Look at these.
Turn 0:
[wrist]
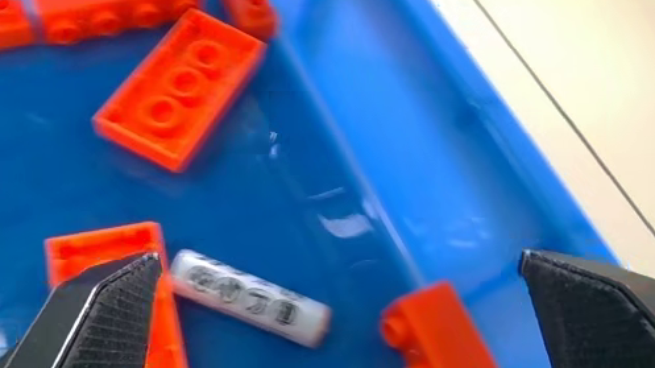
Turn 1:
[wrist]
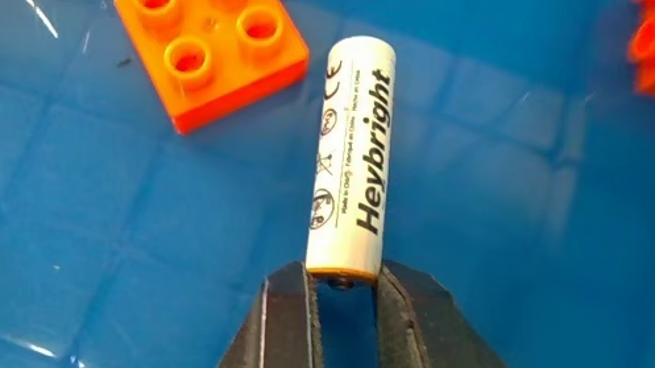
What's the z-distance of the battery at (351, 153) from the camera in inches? 3.9
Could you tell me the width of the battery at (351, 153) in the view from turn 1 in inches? 0.5
